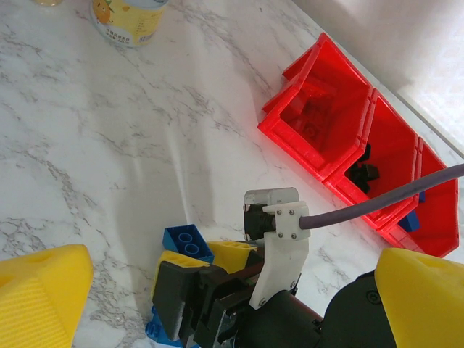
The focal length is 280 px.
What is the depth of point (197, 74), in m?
0.372
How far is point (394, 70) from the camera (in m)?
0.627
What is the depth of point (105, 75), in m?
0.307
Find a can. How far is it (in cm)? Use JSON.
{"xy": [127, 22], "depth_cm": 29.8}
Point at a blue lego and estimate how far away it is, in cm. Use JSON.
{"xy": [183, 239], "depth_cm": 27.8}
